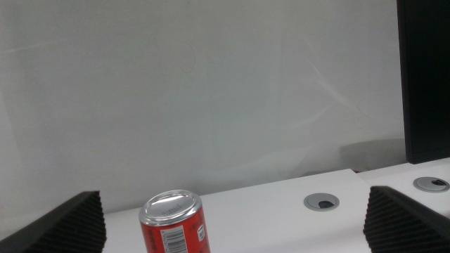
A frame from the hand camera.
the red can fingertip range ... 15.9 centimeters.
